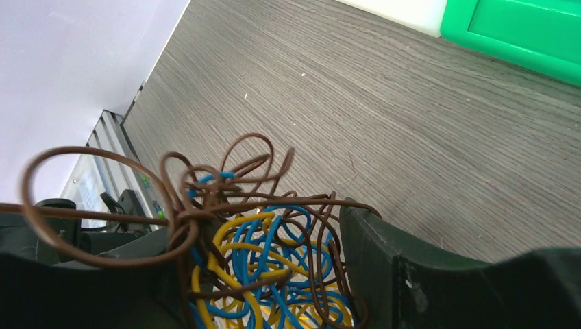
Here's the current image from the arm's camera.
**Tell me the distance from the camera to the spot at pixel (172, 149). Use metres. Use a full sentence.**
In camera coordinates, the spot at pixel (172, 149) has a depth of 0.364 m.

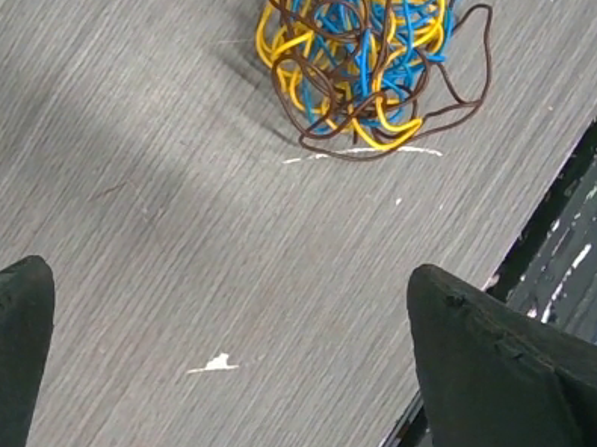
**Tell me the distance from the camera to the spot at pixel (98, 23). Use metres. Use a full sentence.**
In camera coordinates, the spot at pixel (98, 23) has a depth of 0.257 m.

